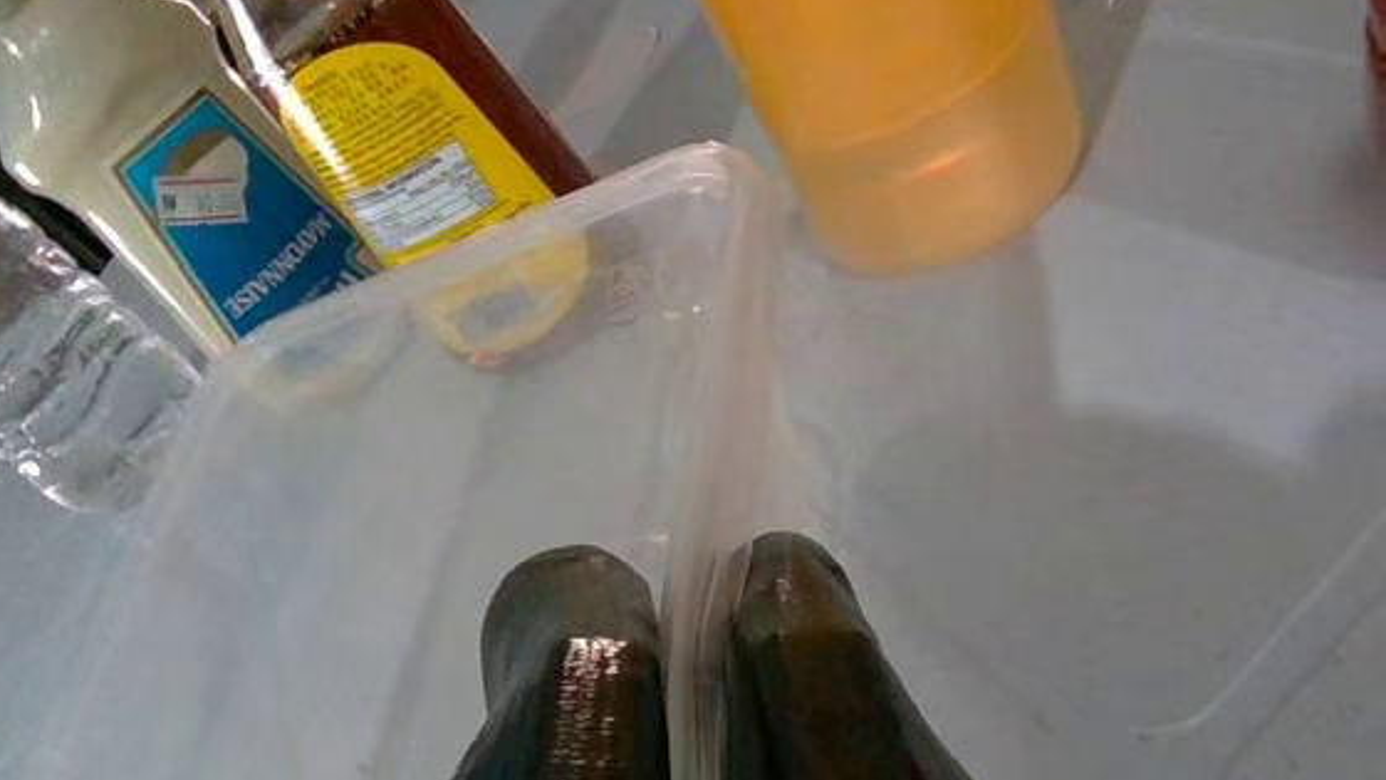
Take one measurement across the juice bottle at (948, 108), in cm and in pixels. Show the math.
True size: about 5.4 cm
Edge pixels: (758, 108), (1075, 108)
Apparent size = 1075 - 758 = 317 px
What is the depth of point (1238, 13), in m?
0.179
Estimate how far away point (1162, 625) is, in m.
0.126
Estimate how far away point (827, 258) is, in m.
0.196
